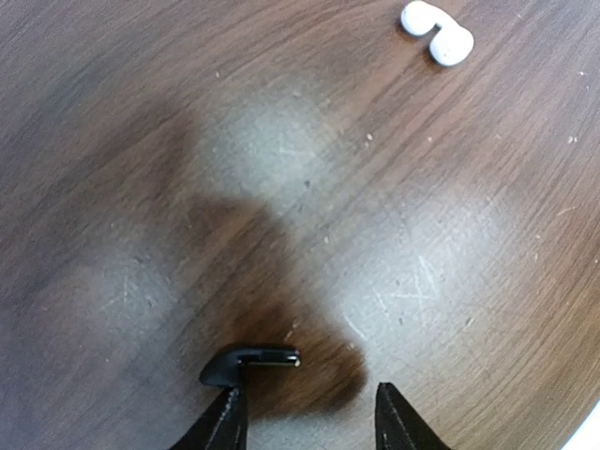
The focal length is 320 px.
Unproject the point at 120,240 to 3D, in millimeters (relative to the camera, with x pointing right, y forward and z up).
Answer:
(-59, 87, -2)

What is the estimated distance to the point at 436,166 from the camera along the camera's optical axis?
0.334 feet

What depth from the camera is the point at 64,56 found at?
7.7 cm

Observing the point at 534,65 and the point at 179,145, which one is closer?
the point at 179,145

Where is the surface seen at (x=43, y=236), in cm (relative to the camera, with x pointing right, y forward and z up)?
(-9.0, 8.2, -0.1)

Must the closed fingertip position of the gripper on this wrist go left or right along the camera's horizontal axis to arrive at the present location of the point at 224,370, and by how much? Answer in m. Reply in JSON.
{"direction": "left", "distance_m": 0.028}

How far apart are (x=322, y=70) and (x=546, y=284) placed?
13.1 cm

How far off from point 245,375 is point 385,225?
0.068 metres

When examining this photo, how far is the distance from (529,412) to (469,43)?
0.178m

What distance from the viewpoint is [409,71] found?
98 millimetres

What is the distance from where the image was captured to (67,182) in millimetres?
82

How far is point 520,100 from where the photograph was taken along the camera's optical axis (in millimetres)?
107

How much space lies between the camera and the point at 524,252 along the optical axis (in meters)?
0.111

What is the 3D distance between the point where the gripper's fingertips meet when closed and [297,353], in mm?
16

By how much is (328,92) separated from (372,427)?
12.2 cm

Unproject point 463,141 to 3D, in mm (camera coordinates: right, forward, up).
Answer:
(57, 103, 34)

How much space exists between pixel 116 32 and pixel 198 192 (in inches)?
2.65

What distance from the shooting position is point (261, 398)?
9.8cm

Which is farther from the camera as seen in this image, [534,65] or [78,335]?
[534,65]

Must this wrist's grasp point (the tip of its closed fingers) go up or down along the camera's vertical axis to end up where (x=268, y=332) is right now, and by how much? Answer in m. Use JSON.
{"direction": "up", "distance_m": 0.022}

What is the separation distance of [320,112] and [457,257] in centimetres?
6.9

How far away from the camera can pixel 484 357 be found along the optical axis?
0.367 feet

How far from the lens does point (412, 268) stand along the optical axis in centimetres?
10.3

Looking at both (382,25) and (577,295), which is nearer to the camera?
(382,25)

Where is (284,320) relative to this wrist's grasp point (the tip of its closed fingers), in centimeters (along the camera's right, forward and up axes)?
(-0.9, 0.4, 2.6)
